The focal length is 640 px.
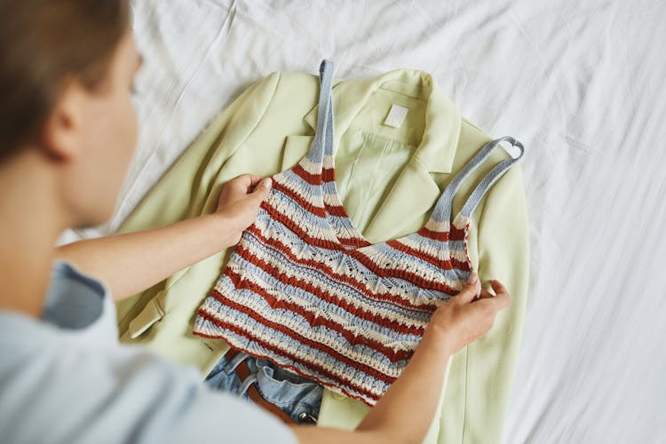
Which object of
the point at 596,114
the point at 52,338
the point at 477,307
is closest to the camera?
the point at 52,338

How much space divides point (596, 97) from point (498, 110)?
19 centimetres

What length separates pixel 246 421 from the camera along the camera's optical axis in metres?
0.55

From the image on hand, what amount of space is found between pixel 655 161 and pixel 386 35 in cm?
59

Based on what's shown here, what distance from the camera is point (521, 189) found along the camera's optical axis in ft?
3.78

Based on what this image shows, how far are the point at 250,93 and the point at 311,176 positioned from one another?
22 centimetres

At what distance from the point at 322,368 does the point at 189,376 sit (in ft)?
1.85

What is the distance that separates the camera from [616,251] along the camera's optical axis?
47.3 inches

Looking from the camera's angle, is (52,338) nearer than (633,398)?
Yes

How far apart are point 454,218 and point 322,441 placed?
56 cm

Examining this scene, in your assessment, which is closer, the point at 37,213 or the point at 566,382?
the point at 37,213

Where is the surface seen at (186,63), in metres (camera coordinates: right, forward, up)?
(-0.31, 1.34, 0.33)

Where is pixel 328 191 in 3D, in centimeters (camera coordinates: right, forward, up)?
(-1, 115, 6)

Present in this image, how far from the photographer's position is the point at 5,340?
0.50 m

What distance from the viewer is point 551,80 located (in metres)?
1.28

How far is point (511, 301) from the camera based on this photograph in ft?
3.68

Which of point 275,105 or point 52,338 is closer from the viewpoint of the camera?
point 52,338

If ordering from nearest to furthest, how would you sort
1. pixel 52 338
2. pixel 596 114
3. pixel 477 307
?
pixel 52 338 → pixel 477 307 → pixel 596 114

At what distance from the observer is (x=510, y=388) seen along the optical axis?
1101 mm

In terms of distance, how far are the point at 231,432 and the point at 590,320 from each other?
85 cm

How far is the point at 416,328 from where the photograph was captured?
106cm

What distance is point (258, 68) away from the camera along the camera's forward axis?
4.36 feet

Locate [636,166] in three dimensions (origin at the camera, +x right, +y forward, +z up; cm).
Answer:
(58, 123, 11)
